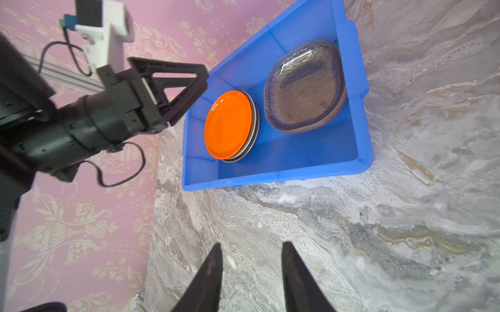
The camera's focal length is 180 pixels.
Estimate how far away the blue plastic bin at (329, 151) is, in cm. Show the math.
Real span ≈ 24.1 cm
Edges: (264, 27), (279, 181)
Span in pixels = √((279 - 264)² + (181 - 27)²) = 155 px
Depth = focal length × real span / span in pixels = 180 × 24.1 / 155 = 28.0 cm
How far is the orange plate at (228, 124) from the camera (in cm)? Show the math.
Real span ≈ 14.9 cm
Edges: (217, 158), (238, 91)
Span in pixels = √((238 - 217)² + (158 - 91)²) = 70 px
Depth = focal length × real span / span in pixels = 180 × 14.9 / 70 = 38.3 cm
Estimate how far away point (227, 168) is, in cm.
44.4
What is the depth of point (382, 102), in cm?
25.3
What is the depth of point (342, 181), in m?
0.271
